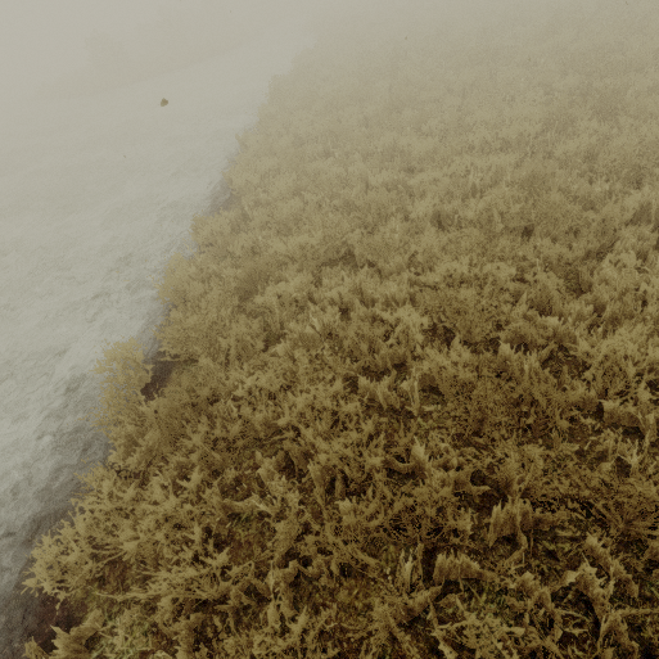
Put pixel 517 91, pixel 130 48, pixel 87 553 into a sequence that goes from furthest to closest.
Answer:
1. pixel 130 48
2. pixel 517 91
3. pixel 87 553

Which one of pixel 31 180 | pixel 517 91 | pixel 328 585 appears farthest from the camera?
pixel 31 180

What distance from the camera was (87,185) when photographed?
11749 millimetres

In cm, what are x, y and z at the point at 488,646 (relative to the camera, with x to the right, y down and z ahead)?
(90, 178, 242)

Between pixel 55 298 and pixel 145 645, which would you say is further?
pixel 55 298

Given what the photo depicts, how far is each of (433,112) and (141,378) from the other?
790cm

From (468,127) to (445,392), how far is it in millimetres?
6134

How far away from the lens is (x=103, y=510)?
3.38 meters

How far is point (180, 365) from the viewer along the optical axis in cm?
510

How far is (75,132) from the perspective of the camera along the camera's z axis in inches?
699

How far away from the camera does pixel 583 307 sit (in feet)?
13.0

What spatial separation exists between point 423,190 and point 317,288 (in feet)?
8.24

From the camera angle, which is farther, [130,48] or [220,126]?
[130,48]

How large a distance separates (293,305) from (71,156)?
14465 mm

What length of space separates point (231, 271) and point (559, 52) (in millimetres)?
10722

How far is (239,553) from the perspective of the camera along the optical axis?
336cm

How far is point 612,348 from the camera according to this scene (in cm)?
317

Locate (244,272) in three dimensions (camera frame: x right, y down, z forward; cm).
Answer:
(-112, -77, 546)

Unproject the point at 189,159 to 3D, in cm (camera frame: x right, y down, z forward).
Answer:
(-399, -487, 1155)

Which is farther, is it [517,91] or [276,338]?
[517,91]

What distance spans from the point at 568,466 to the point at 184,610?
2.82 m
